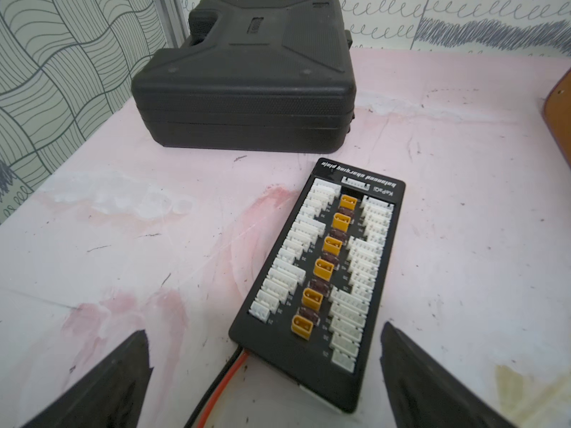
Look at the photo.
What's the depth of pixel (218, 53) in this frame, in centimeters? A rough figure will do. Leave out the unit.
21
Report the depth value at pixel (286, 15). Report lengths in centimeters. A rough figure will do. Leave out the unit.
26
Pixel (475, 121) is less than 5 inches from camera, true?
nope
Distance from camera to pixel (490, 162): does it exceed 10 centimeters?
yep
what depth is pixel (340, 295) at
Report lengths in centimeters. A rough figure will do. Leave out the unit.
14
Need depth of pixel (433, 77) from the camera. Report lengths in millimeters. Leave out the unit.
307
